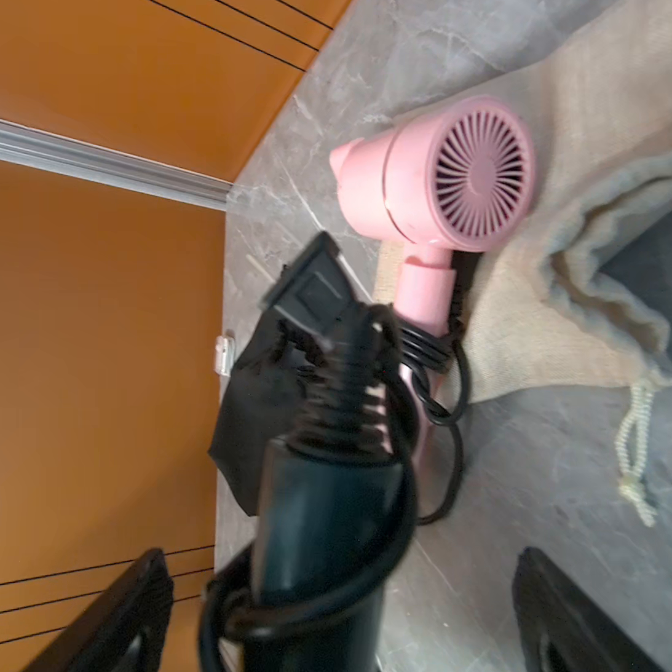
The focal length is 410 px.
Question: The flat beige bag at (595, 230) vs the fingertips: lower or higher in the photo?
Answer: Higher

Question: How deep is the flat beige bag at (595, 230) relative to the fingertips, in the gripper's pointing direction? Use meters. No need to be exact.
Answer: Roughly 0.08 meters

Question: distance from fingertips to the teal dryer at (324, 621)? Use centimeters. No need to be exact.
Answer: Roughly 1 centimeter

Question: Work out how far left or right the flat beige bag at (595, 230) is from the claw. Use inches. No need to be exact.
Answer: Right 3 inches

